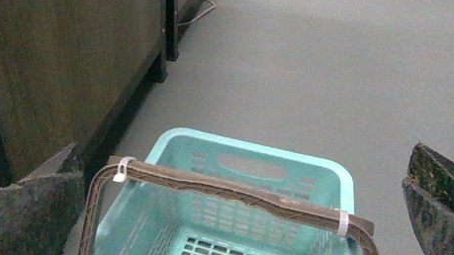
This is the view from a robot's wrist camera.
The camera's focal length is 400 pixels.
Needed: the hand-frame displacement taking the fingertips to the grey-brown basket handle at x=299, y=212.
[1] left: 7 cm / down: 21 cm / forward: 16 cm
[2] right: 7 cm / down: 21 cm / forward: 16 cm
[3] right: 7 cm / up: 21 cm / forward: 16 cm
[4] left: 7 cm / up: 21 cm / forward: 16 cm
[2]
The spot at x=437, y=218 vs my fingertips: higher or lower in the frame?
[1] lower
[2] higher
[1]
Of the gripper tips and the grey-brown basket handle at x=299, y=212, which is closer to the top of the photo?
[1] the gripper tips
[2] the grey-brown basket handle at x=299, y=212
[1]
